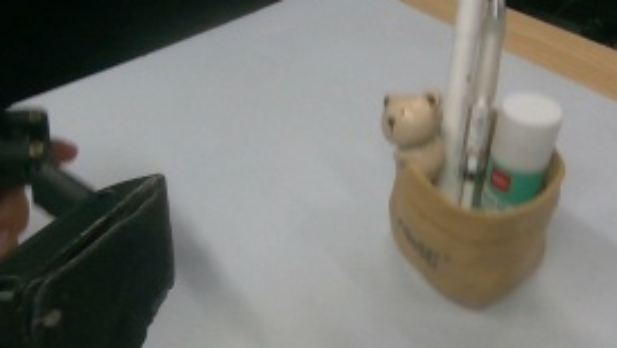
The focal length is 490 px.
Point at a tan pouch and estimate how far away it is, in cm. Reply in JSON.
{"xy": [473, 251], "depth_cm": 22.2}
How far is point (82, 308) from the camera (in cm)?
6.3
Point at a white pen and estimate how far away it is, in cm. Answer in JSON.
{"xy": [471, 10], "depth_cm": 23.0}
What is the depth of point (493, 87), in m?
0.24
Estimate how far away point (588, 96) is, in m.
0.38
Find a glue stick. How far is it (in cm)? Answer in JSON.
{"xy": [529, 114], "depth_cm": 20.3}
